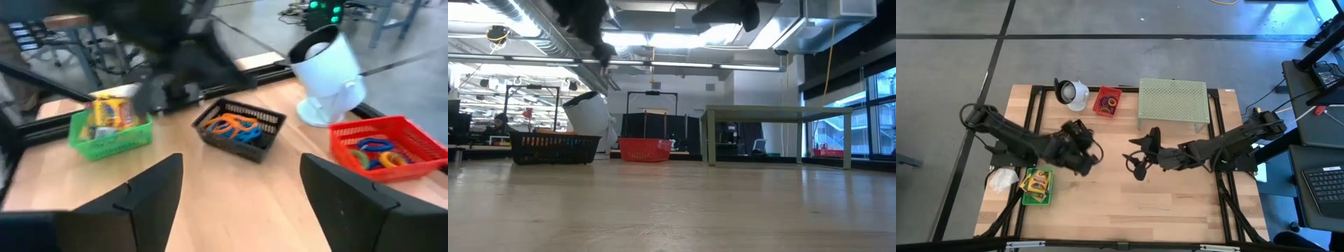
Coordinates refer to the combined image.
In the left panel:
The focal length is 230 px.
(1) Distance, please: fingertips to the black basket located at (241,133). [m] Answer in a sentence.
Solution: Right now, the black basket located at (241,133) is 0.319 m from the gripper tips.
